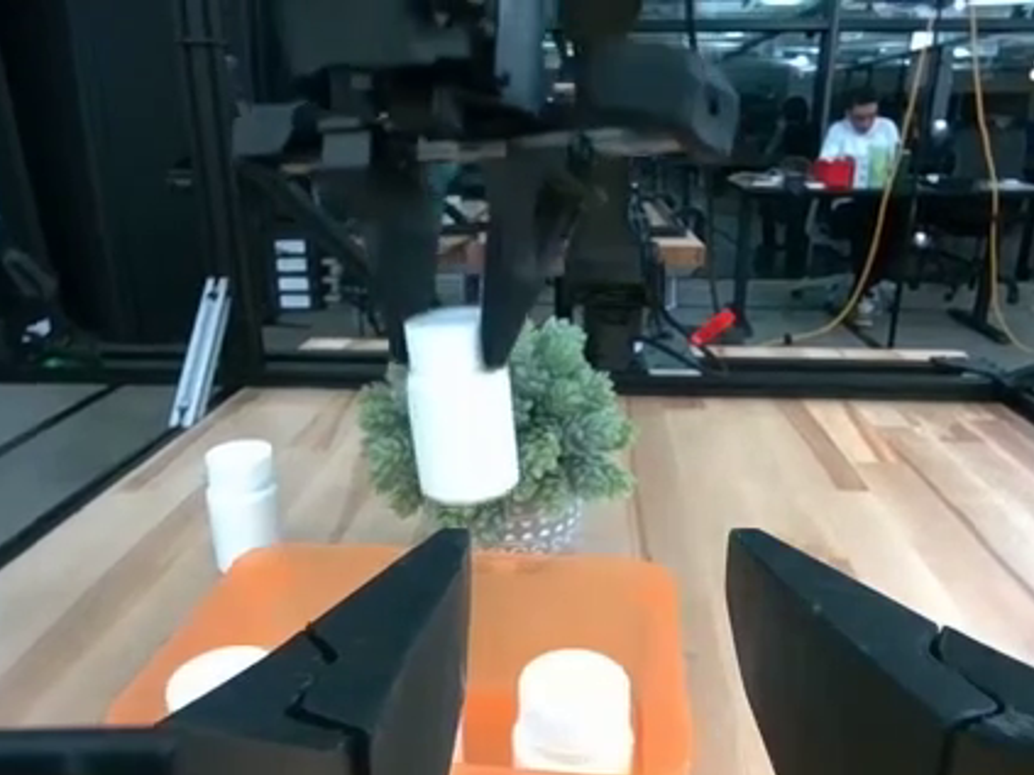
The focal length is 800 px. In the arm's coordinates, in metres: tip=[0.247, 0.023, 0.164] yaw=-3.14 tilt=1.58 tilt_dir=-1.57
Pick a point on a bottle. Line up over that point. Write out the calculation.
Bottle: pixel (243, 485)
Spot straight below the gripper: below the image
Error right in the image ≈ -0.179 m
Error up in the image ≈ 0.301 m
Image right, in the arm's axes = (cos(yaw), sin(yaw)) = (cos(-3.14), sin(-3.14)) = (-1.000, -0.002)
Image up, in the arm's axes = (-sin(yaw), cos(yaw)) = (0.002, -1.000)
Move = error right * image right + error up * image up = -0.179 * (-1.000, -0.002) + 0.301 * (0.002, -1.000) = (0.180, -0.301) m
Target = tip + move = (0.247, 0.023) + (0.180, -0.301) = (0.427, -0.278) m
Length of the move = sqrt(0.180^2 + (-0.301)^2) = 0.351 m
Lined up before the move (within 0.02 m)? 0.351 >= 0.02, so no
